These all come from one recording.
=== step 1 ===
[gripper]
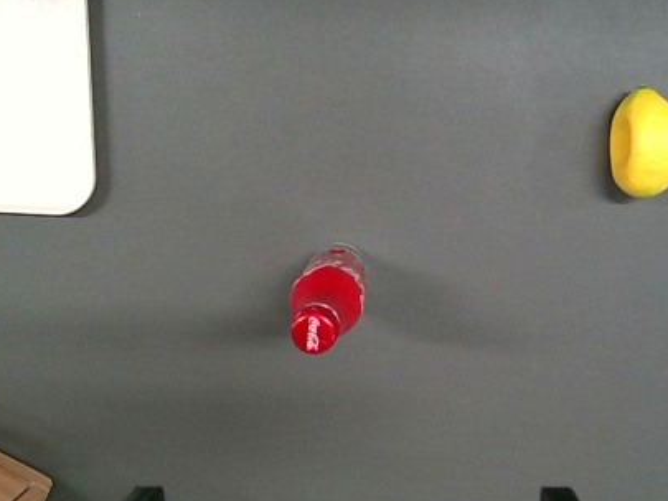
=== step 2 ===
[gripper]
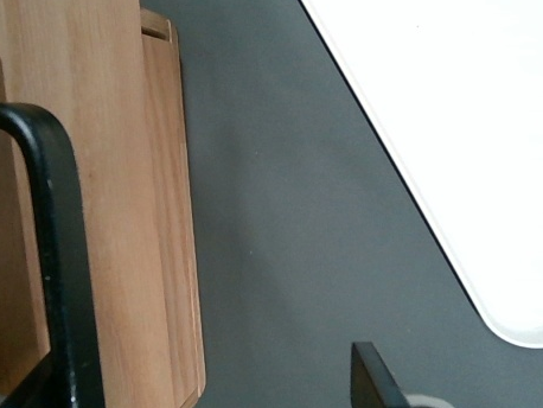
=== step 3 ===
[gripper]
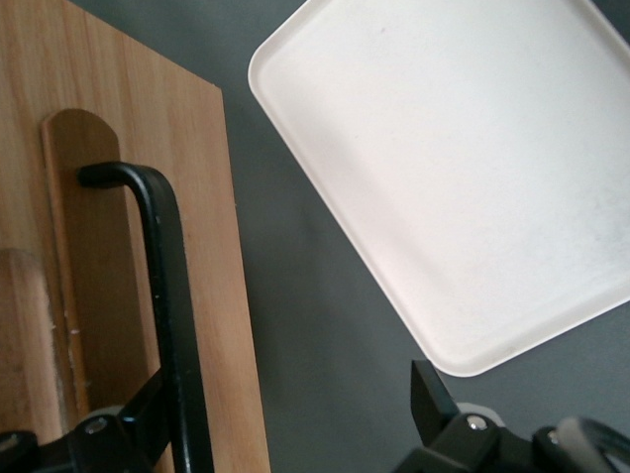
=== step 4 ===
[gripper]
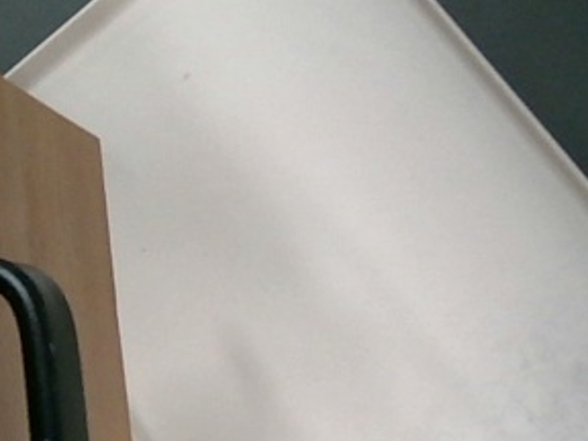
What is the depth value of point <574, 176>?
39.0 centimeters
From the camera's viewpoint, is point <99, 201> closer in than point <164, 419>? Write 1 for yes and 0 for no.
1
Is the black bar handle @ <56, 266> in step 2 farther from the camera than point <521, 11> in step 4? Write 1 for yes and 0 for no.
0
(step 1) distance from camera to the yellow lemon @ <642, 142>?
47.5 centimeters
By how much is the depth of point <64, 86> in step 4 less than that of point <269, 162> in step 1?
7.8 centimeters
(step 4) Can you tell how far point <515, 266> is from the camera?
39.4 centimeters
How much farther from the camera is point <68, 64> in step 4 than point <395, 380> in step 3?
9.7 centimeters
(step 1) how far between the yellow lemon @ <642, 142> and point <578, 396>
23.5 centimeters
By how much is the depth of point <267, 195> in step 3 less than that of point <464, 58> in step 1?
11.3 centimeters
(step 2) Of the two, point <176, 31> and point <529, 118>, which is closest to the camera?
point <529, 118>
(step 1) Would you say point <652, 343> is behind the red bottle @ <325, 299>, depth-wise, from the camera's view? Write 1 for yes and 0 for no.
1
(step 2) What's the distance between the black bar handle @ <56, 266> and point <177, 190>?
27.7 centimeters
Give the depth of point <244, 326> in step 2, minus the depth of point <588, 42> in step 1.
-9.3 centimeters
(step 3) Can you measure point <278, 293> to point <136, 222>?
26.1 centimeters
